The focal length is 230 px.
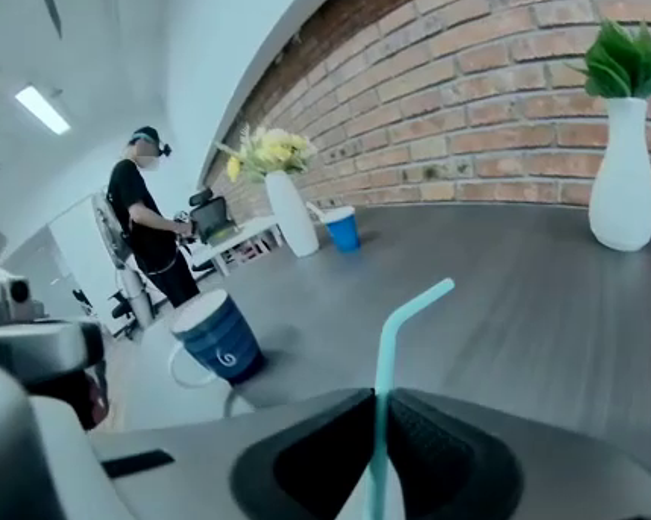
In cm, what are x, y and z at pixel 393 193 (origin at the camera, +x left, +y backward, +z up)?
(-21.0, -69.2, 21.6)

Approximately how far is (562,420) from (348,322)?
0.239m

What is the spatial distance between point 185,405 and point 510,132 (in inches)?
28.52

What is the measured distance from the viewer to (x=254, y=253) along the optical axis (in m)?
1.394

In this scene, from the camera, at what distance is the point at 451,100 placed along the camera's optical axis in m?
0.415

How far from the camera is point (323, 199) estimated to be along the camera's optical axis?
1036 mm

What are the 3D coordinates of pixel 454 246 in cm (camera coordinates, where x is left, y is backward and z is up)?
(-21.2, -33.9, 2.6)

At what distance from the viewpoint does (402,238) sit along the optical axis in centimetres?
44.4

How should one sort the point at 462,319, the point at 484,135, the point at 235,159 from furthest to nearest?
the point at 235,159 → the point at 484,135 → the point at 462,319

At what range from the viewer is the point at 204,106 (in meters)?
1.442

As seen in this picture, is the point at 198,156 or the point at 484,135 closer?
the point at 484,135

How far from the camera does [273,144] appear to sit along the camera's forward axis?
1.611 feet

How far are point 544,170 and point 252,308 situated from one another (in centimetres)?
64.1

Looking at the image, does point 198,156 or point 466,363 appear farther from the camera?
point 198,156

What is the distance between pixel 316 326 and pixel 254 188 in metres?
1.656

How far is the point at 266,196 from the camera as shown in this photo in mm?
1602

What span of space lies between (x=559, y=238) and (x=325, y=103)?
81.2 centimetres

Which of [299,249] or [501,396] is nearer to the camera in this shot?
[501,396]

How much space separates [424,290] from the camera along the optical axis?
0.271 metres

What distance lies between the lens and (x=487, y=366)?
0.145 meters

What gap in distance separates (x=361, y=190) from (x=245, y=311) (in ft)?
1.925

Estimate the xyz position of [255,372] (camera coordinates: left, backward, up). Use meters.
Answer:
(0.089, -0.263, -0.133)

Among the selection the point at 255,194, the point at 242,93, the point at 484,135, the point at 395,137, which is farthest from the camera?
the point at 255,194
